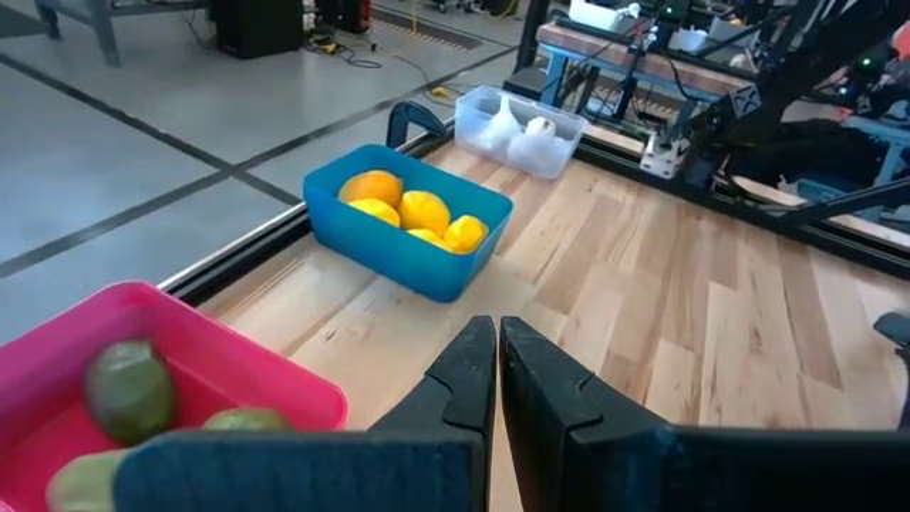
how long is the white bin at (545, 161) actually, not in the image Roughly 184 mm
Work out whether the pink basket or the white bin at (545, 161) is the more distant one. The white bin
